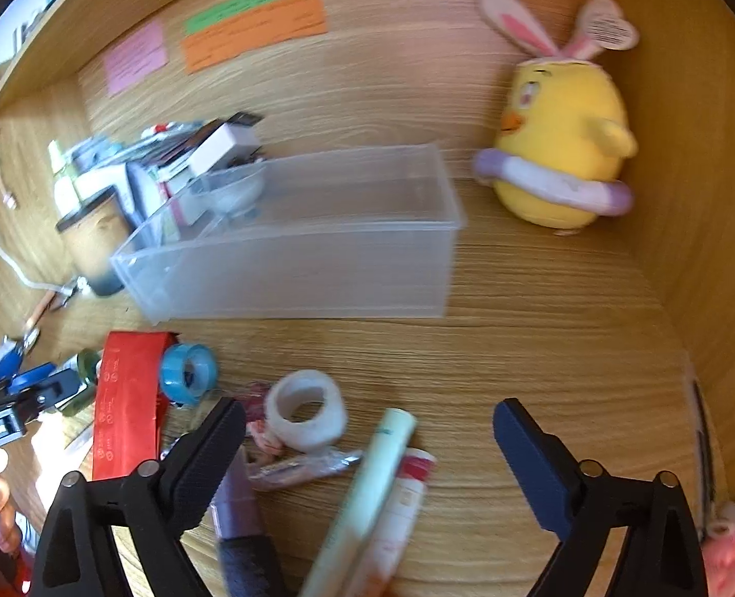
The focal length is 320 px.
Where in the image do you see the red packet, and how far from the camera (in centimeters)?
(128,412), 14.0 centimeters

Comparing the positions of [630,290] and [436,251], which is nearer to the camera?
[436,251]

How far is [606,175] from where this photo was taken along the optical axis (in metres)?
0.20

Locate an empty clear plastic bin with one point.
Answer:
(312,243)

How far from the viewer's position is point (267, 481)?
0.13m

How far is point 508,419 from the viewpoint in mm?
91

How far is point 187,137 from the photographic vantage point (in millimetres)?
329

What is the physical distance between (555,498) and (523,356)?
133 mm

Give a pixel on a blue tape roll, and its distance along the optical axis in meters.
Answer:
(187, 373), 0.165 meters

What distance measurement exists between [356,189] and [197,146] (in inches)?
8.34

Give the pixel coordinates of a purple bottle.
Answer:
(246,540)

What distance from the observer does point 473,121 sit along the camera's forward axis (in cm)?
32.9

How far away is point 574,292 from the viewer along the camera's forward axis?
0.699 ft

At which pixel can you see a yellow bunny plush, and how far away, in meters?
[558, 140], 0.195 meters

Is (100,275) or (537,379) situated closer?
(537,379)

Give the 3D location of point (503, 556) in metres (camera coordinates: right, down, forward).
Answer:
(0.061, 0.114, 0.097)

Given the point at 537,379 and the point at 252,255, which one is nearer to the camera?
the point at 537,379

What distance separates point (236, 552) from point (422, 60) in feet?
1.46

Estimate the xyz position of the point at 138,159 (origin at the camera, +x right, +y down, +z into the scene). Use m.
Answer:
(-0.265, -0.166, 0.272)

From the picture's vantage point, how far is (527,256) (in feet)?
0.82

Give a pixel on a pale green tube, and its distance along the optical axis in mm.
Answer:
[359,509], 114 mm

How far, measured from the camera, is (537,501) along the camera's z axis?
0.210ft

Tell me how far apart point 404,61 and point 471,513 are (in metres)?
0.42
